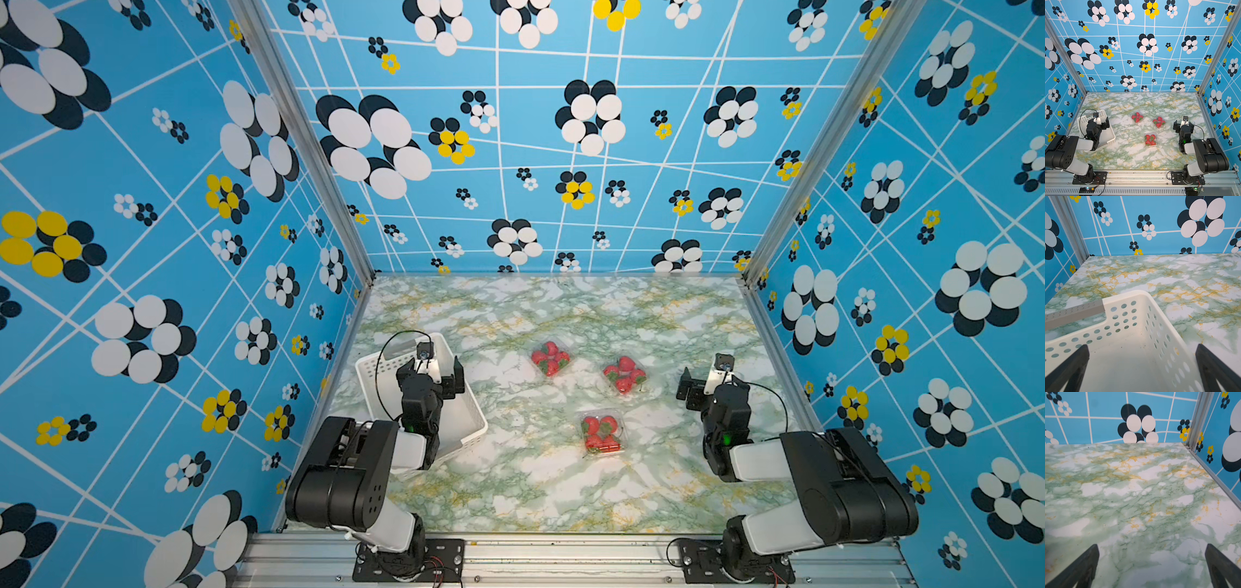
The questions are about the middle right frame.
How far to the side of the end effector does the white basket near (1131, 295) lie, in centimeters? 1.3 cm left
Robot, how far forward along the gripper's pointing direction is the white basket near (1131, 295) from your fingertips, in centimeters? Around 7.8 cm
